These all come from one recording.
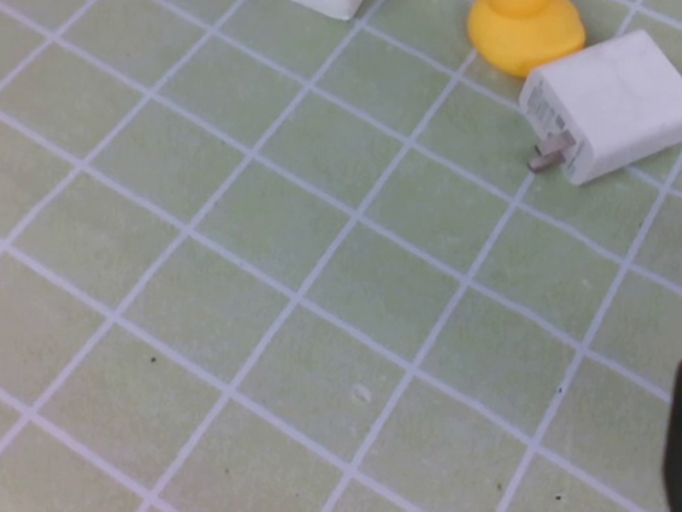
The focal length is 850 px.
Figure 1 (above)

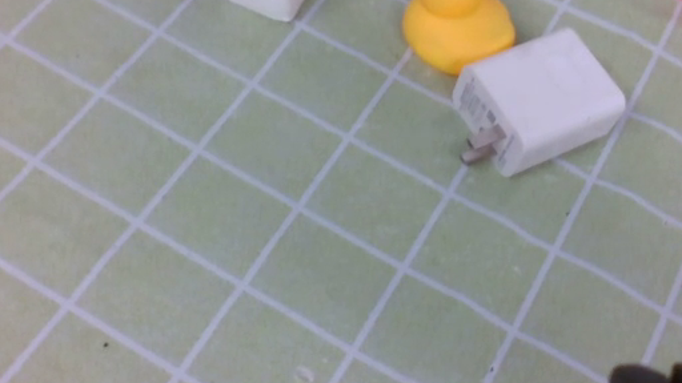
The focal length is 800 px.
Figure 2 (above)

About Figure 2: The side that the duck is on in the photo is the right.
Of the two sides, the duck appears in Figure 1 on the right.
